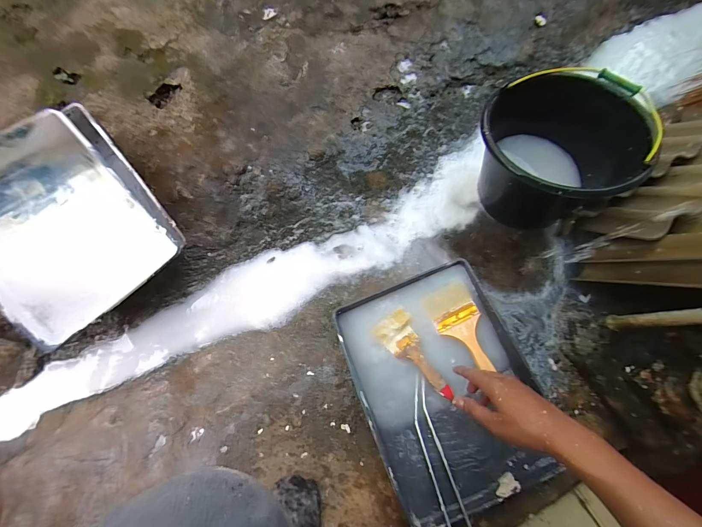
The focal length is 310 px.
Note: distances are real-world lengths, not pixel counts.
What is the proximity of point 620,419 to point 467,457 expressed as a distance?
285mm

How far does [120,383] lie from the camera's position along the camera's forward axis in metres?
0.637

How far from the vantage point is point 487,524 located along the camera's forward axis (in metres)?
0.500

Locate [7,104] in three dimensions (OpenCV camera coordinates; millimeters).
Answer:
(-839, -388, 756)

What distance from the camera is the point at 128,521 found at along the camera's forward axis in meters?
0.162

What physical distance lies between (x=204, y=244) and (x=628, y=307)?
0.853 metres

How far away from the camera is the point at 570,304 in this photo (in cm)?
62.0

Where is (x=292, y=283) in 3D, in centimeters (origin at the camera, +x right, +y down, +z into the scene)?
(-12.7, 4.4, 67.7)

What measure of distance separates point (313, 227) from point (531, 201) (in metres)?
0.475

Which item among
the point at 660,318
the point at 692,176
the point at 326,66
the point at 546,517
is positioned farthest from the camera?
the point at 326,66

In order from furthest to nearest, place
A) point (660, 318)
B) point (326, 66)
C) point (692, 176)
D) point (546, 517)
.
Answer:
point (326, 66) > point (692, 176) > point (546, 517) > point (660, 318)

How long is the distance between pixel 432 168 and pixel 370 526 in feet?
2.398

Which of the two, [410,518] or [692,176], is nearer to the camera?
[410,518]

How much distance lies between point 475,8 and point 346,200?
657mm

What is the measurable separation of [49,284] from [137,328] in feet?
0.550

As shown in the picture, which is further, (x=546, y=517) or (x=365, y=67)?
(x=365, y=67)

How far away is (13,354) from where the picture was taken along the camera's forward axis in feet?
2.061

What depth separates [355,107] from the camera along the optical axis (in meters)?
0.745

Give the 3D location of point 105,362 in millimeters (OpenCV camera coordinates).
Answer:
(-513, 206, 648)

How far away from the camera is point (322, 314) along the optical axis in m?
0.651

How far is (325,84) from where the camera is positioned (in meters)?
0.745

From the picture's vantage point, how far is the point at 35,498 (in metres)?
0.547
